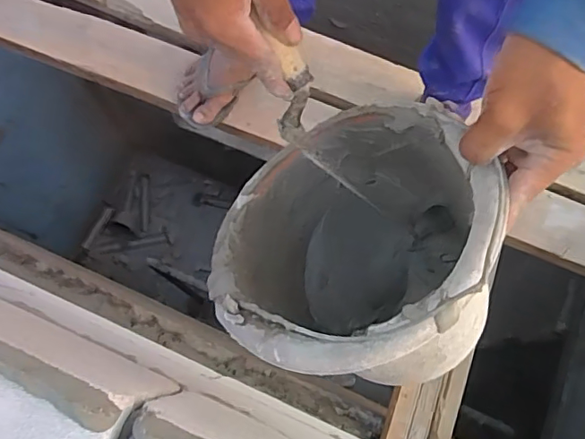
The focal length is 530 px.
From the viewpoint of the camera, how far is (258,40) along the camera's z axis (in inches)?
15.23

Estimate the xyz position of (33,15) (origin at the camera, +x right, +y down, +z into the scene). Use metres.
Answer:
(-0.496, -0.391, 1.033)

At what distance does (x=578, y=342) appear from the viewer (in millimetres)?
2137

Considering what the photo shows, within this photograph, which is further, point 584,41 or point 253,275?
point 253,275

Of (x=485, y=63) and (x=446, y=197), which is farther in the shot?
(x=485, y=63)

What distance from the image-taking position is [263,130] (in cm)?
97.6

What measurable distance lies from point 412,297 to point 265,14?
0.301 m

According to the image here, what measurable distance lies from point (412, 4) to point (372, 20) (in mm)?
130

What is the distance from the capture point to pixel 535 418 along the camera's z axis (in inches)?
92.92

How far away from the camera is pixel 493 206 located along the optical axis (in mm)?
341

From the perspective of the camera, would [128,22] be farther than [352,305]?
Yes

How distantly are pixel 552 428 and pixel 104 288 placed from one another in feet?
6.780

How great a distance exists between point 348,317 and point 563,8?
32.5 cm

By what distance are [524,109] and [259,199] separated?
257 mm

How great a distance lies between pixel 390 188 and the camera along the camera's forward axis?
49.7 centimetres

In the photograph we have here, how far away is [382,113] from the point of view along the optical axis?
484 millimetres

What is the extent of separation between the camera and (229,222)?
0.482 metres

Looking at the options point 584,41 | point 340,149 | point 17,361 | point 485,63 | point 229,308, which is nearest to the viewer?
point 584,41

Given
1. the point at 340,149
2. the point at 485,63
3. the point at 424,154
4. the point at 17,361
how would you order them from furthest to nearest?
the point at 485,63 → the point at 340,149 → the point at 424,154 → the point at 17,361

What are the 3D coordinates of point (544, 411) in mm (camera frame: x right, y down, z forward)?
(1132, 865, 2356)

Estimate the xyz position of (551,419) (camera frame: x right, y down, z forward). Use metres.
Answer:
(1.123, 0.869, 2.272)

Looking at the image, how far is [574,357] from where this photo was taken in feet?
6.976

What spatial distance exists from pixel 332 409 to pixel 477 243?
661 millimetres
